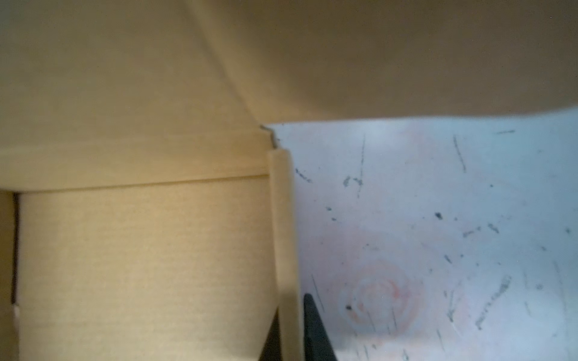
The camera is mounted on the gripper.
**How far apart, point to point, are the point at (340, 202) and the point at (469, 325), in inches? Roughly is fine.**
Close to 3 in.

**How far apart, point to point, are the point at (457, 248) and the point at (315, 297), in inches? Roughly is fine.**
Close to 3 in.

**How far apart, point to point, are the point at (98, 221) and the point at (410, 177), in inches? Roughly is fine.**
Close to 6 in.

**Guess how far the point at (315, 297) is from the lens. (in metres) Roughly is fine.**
The depth is 0.10 m.

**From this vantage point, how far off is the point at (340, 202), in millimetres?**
The point at (340, 202) sits about 104 mm away.

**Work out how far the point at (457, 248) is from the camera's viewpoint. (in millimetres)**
Maybe 101 mm.

